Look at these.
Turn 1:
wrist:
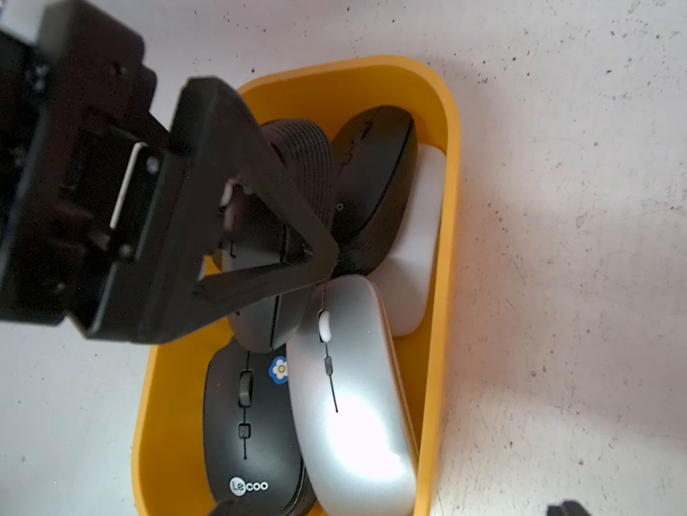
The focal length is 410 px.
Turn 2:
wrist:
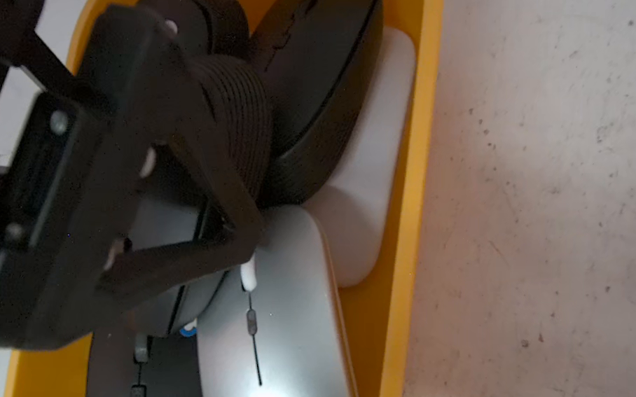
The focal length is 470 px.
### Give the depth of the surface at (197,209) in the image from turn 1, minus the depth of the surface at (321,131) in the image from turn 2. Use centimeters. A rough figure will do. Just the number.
-6

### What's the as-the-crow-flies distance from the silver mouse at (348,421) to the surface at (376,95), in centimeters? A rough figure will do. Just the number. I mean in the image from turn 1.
17

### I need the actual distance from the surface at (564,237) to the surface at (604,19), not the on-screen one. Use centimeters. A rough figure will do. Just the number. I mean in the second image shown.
9

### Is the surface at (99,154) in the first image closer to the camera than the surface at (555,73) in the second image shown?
Yep.

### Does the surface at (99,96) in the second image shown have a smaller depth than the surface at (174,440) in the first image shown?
Yep.

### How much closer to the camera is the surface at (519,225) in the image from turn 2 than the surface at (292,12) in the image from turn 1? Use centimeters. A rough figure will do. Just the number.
16

